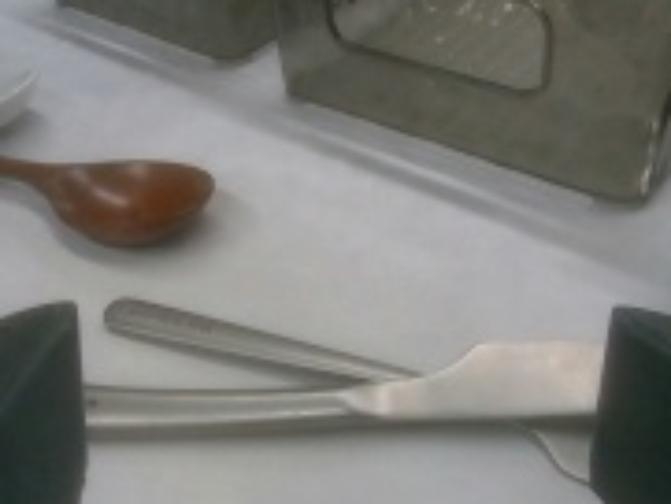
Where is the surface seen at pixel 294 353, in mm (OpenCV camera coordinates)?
(-12, 29, 226)

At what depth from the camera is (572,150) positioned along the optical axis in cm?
26.0

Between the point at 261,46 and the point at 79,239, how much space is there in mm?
136

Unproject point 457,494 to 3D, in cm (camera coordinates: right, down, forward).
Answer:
(2.9, 5.8, 19.2)

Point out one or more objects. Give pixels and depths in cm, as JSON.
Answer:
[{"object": "knife", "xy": [517, 387], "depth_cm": 20.3}]

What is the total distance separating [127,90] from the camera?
0.355 m

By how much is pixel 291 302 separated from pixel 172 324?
1.44 inches

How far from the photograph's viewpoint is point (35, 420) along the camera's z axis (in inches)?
3.11

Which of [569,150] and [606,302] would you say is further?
[569,150]

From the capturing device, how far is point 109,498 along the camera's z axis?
0.647ft

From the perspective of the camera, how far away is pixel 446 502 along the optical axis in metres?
0.190

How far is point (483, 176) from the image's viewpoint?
0.931 ft

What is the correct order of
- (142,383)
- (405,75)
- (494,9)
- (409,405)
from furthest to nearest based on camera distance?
(405,75), (494,9), (142,383), (409,405)

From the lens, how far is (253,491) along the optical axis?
0.196m

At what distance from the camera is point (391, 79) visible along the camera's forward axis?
0.293m

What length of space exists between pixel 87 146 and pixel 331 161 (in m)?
0.103

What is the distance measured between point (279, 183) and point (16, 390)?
0.221 meters

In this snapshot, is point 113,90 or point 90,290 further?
point 113,90
